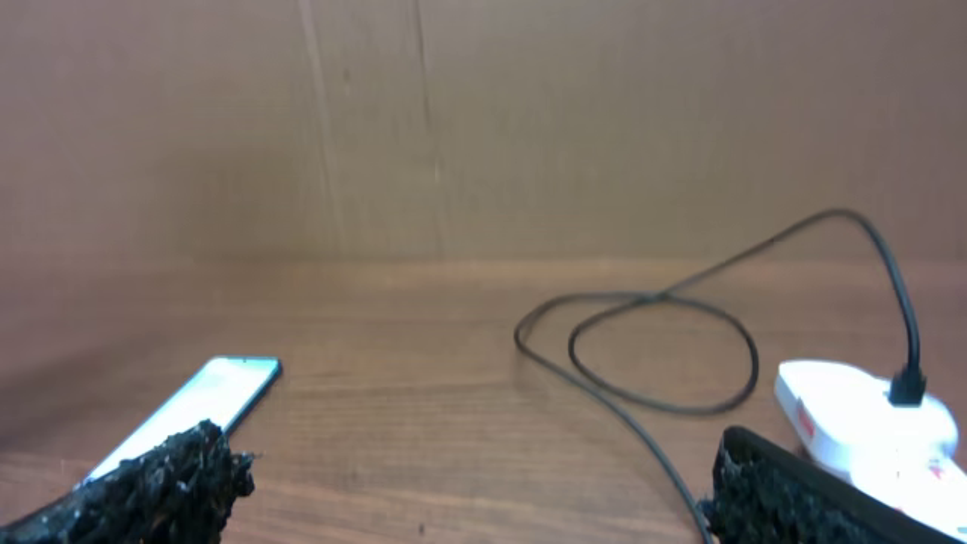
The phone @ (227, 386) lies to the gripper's left.
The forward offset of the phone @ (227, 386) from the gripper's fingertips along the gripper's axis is 0.268 metres.
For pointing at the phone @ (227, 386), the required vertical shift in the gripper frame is down.
